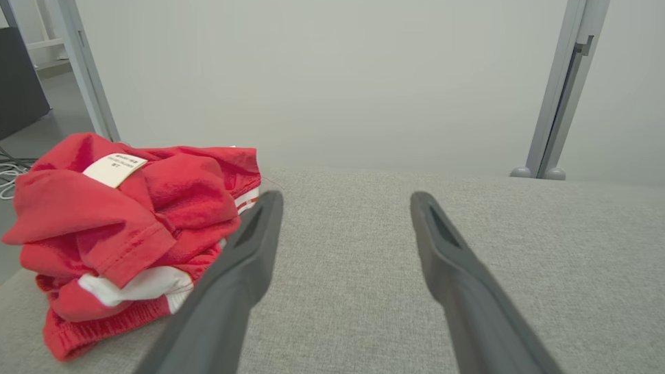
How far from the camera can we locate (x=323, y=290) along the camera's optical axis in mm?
257

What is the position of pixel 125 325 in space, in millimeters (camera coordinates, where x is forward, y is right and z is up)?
(231, -138, -93)

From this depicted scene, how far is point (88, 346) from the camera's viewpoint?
0.230 m

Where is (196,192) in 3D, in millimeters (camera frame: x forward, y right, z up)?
(267, -105, -4)

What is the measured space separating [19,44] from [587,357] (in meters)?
2.206

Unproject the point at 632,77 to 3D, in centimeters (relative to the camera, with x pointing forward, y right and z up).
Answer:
(54.2, 53.4, 19.6)

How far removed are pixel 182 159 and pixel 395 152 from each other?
0.515 m

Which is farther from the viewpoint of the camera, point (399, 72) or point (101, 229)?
point (399, 72)

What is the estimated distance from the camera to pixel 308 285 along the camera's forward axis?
263mm

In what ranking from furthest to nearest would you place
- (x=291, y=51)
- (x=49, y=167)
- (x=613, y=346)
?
1. (x=291, y=51)
2. (x=49, y=167)
3. (x=613, y=346)

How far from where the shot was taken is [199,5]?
65.5cm

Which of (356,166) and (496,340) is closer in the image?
(496,340)

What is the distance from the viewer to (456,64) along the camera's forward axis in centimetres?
59.9

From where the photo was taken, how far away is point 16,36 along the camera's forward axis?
1515mm

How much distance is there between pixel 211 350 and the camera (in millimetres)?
65

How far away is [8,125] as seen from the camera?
4.951 ft

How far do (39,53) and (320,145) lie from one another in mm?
3109

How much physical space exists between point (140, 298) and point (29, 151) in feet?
5.445

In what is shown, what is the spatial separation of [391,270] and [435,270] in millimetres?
197

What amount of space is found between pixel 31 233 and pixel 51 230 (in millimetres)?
21

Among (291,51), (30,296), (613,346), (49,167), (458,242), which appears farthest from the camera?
(291,51)

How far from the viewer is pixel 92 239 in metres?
0.204

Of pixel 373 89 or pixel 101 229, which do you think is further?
pixel 373 89
